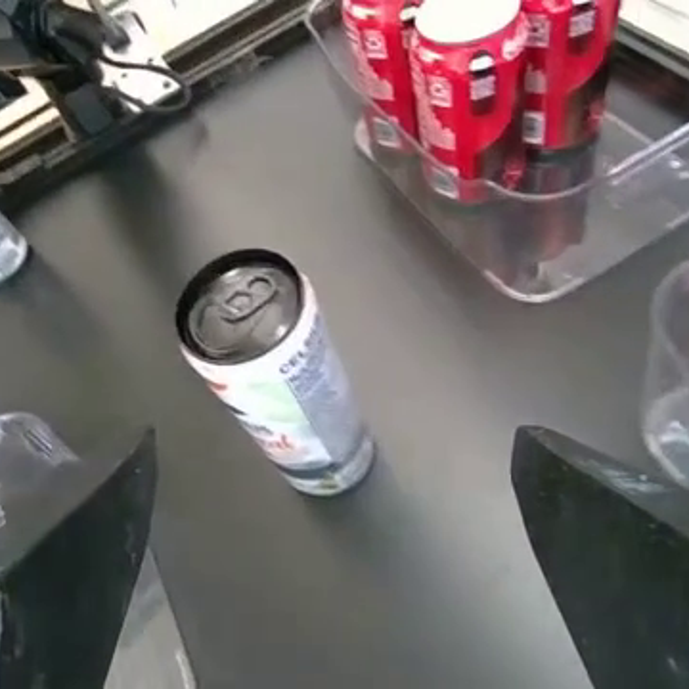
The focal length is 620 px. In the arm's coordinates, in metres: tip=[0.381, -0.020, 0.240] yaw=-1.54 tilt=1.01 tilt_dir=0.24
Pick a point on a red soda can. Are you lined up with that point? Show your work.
Red soda can: pixel (374, 54)
Spot straight below the gripper: (457, 665)
Gap right in the image ≈ 0.013 m (measured parallel to the ground, though from here the point appears left of the landing spot)
Gap up in the image ≈ 0.342 m
Image right, in the arm's axes = (cos(yaw), sin(yaw)) = (cos(-1.54), sin(-1.54)) = (0.031, -1.000)
Image up, in the arm's axes = (-sin(yaw), cos(yaw)) = (1.000, 0.031)
Move = gap right × image right + gap up × image up = 0.013 × (0.031, -1.000) + 0.342 × (1.000, 0.031) = (0.342, -0.002) m
Target = tip + move = (0.381, -0.020) + (0.342, -0.002) = (0.723, -0.022) m
Length of the move = √(0.342² + (-0.002)²) = 0.342 m
Lined up (within 0.02 m)? 0.342 ≥ 0.02, so no
